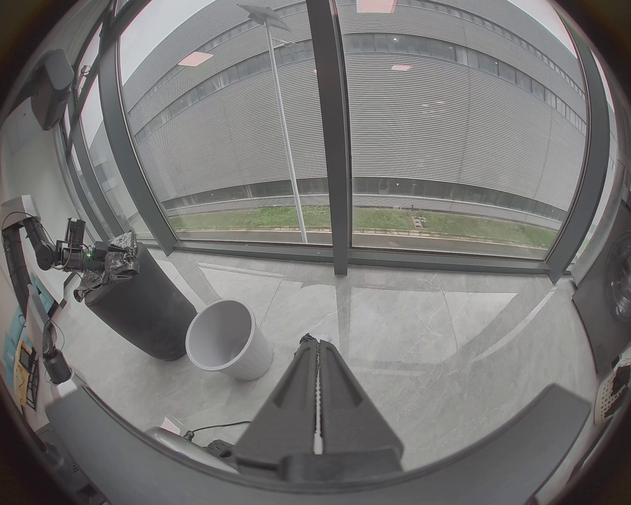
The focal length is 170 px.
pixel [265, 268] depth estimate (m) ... 0.958
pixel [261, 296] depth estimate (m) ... 0.803
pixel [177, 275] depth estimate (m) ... 0.996
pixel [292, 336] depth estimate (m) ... 0.632
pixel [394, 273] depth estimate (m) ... 0.812
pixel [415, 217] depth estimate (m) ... 0.714
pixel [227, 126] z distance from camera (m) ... 0.617
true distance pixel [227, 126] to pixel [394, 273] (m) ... 1.074
